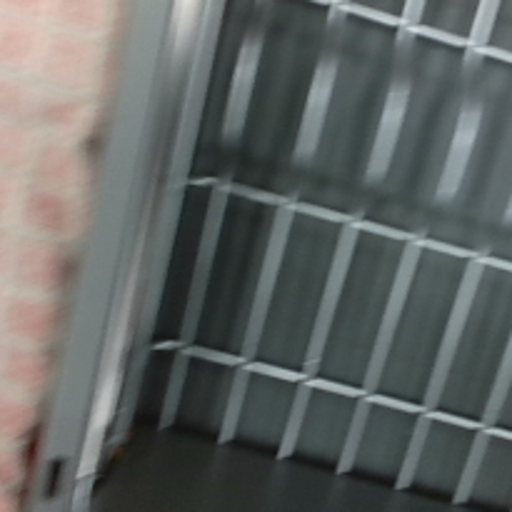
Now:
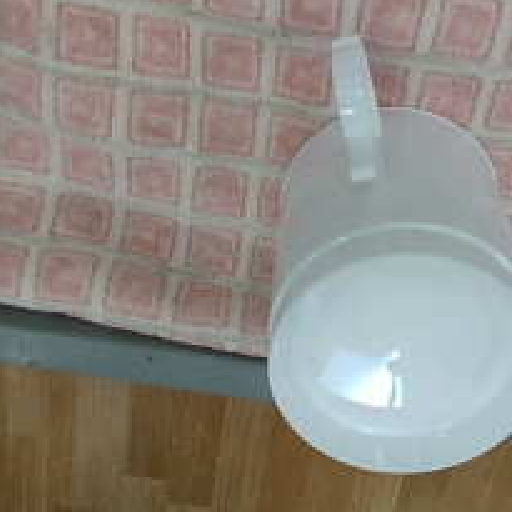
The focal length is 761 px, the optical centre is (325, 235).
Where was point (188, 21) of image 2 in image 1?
out of view
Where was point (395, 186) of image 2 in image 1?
out of view
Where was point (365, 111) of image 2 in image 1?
out of view
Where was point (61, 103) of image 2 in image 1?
out of view
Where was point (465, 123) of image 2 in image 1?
out of view
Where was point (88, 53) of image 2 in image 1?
out of view
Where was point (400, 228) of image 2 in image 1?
out of view
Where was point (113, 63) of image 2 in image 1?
out of view
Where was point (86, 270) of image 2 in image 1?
out of view
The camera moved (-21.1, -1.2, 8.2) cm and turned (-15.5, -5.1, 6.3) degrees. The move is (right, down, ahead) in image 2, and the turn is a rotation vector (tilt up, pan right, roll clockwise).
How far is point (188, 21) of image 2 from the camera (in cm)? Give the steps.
In image 1: out of view, so can't triangulate
Estimated depth: about 22.9 cm
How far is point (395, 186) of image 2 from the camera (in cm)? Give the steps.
In image 1: out of view, so can't triangulate
Estimated depth: about 19.1 cm
